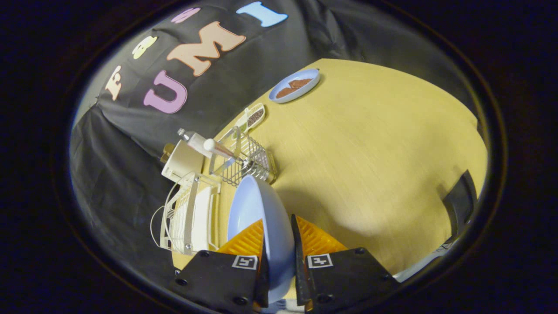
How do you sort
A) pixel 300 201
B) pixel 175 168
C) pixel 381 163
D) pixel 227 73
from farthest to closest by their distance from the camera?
pixel 227 73 > pixel 175 168 > pixel 300 201 > pixel 381 163

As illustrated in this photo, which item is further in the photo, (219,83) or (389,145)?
(219,83)

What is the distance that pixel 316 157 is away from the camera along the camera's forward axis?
0.234 m

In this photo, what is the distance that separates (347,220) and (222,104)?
2.729ft

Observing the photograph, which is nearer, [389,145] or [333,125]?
[389,145]

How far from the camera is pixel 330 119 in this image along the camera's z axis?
0.875 ft

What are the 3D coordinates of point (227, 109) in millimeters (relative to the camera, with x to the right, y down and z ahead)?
(-321, -353, 731)

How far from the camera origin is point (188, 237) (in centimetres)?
20.0

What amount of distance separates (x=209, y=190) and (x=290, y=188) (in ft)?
0.816

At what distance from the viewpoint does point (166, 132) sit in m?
0.713

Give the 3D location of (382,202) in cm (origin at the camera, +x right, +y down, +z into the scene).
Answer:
(12.0, 5.5, 13.6)

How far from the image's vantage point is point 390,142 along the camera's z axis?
0.165 meters

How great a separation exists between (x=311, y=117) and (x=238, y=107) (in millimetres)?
596

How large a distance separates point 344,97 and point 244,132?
304 mm

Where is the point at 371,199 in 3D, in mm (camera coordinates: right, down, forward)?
(109, 53, 146)

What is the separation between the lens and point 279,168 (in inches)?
10.51

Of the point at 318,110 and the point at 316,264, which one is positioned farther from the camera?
the point at 318,110

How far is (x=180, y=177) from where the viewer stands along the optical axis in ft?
1.554

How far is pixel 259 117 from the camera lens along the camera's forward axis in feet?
1.365

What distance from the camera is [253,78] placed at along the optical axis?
2.005 feet

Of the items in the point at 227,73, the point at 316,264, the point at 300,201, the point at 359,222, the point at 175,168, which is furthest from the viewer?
the point at 227,73

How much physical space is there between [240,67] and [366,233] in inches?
32.74

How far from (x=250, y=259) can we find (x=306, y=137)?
253 millimetres
